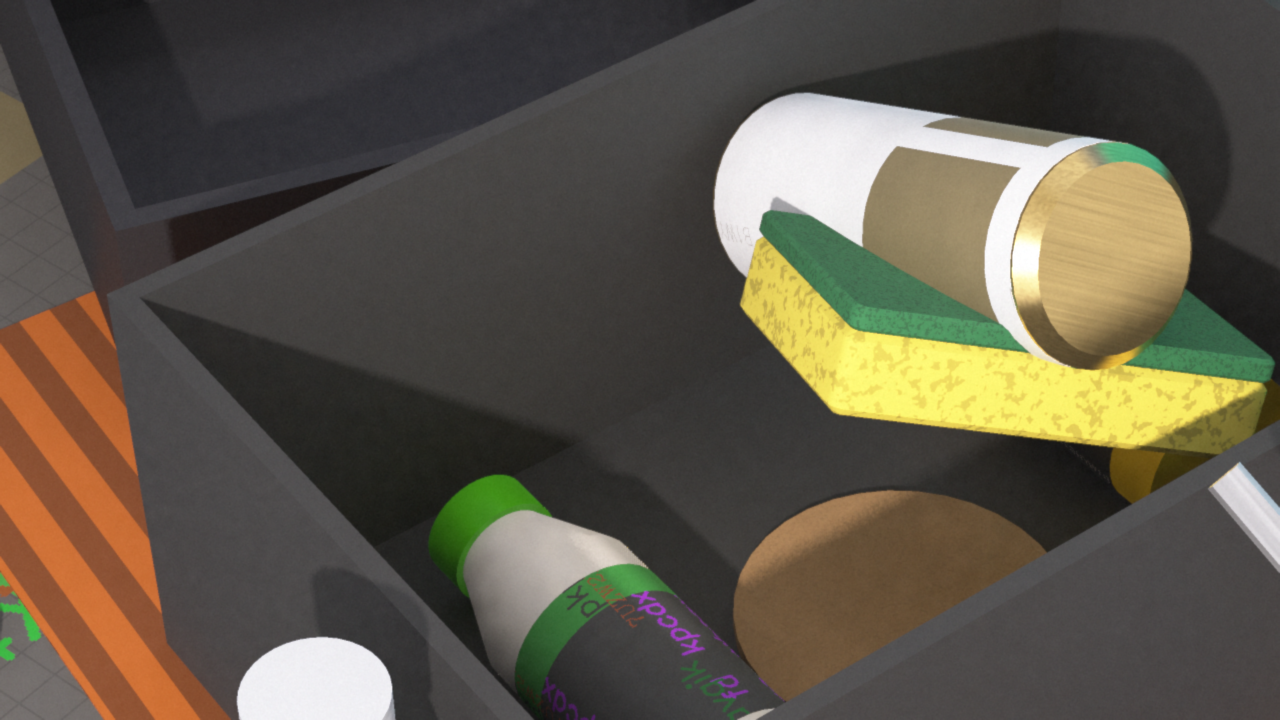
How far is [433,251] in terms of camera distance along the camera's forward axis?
0.800 meters

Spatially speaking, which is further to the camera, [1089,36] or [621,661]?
[1089,36]

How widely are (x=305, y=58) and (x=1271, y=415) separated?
336 mm

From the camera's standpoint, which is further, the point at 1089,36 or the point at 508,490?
the point at 1089,36

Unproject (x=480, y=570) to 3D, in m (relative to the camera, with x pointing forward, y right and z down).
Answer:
(0.798, -0.040, 0.052)

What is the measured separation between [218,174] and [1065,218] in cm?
32.9

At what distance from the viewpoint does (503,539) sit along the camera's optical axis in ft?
2.619

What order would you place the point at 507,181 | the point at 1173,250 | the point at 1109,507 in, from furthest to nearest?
the point at 1109,507, the point at 507,181, the point at 1173,250

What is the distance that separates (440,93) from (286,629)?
29.1cm

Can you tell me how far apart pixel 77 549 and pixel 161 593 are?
50mm

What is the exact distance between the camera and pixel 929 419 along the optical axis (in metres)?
0.741

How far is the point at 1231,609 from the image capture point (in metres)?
0.734

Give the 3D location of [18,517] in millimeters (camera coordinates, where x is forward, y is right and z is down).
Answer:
(864, -167, 42)

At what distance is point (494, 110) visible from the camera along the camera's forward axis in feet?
3.238

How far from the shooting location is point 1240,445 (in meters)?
0.705

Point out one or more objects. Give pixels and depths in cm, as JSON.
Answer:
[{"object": "sponge", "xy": [976, 363], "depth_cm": 73.9}, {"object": "can", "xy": [975, 216], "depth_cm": 73.8}]

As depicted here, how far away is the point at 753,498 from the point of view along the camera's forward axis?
86.1cm

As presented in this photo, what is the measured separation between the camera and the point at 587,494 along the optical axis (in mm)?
863
